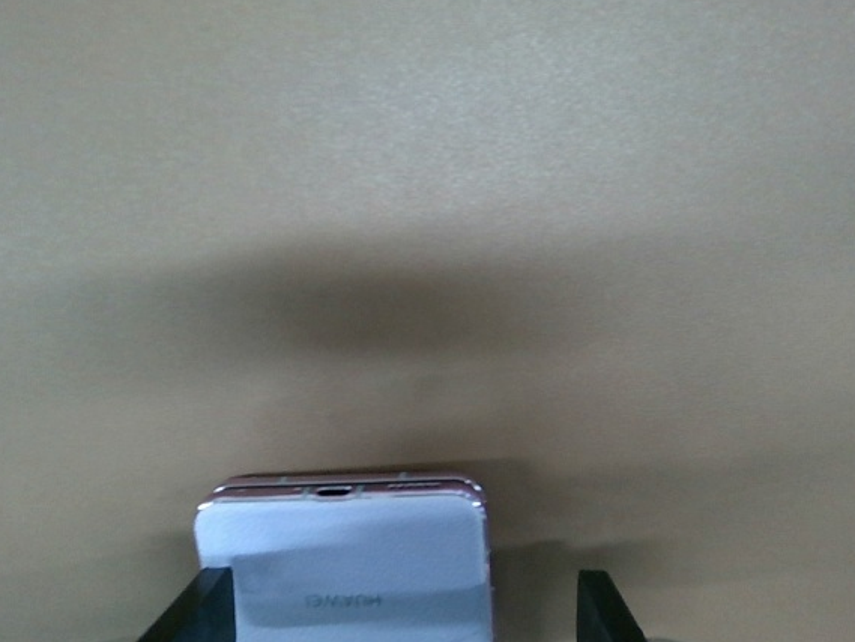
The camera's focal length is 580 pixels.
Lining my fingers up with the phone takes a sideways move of 9 mm to the left.
